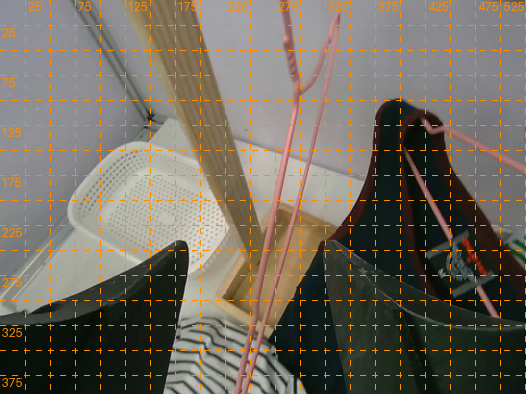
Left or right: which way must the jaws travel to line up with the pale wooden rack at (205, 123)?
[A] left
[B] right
A
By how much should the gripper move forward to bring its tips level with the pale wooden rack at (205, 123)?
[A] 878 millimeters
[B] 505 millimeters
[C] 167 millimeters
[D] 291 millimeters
C
